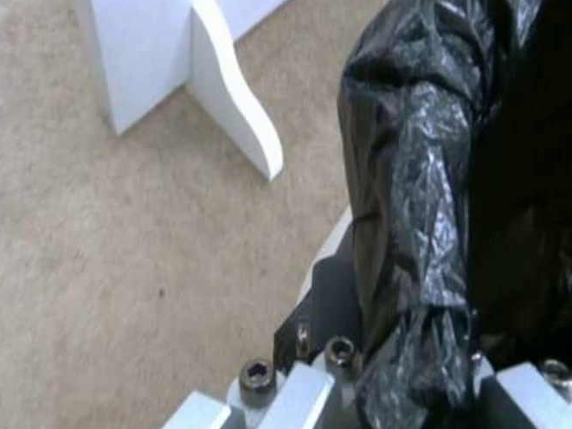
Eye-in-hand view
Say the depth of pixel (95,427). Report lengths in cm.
39.0 cm
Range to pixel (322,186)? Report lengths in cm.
53.1 cm
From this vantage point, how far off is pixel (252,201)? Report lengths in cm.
50.5 cm
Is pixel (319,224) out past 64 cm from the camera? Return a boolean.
false
